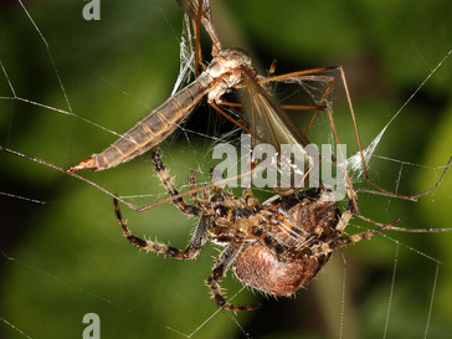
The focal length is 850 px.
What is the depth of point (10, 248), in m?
0.101
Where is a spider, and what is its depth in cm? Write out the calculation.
Location: (258, 235)
Opposite edges: (119, 222), (393, 225)
Apparent span = sqrt((393 - 119)^2 + (225 - 222)^2) = 274 px
True span ≈ 2.8 cm
Distance from the camera = focal length * true span / apparent span = 850 * 2.8 / 274 = 8.7 cm
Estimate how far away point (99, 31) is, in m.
0.099
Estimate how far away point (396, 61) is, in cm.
9.7
